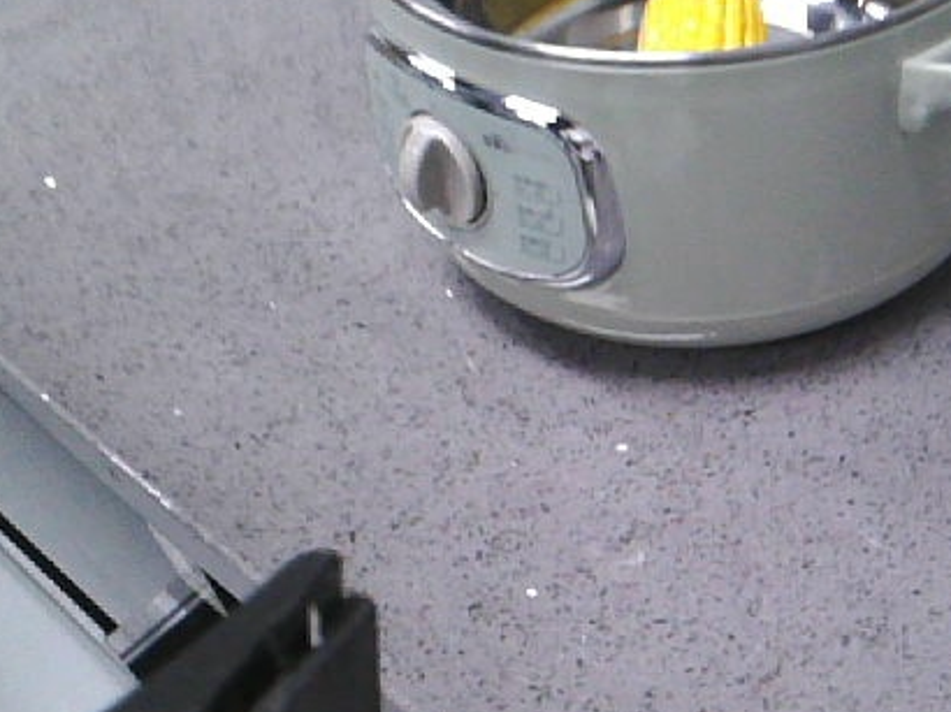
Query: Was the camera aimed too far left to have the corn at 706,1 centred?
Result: yes
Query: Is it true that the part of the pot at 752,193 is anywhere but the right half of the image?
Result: no
